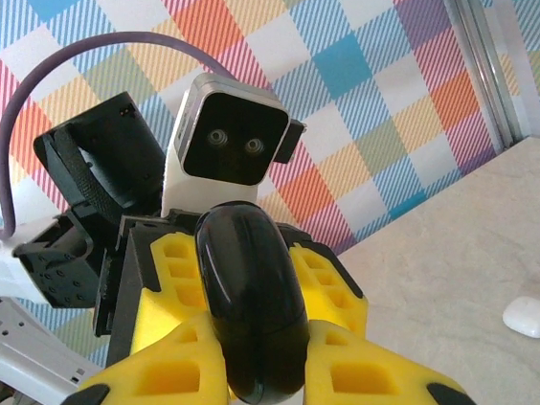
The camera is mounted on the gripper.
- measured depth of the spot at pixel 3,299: 40.9 centimetres.
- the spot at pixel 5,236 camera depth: 29.1 centimetres.
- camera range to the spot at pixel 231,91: 15.1 centimetres.
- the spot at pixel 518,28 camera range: 63.6 centimetres.
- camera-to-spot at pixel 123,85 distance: 61.9 centimetres.
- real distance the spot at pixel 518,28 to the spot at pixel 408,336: 54.3 centimetres.
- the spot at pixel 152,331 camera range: 11.6 centimetres.
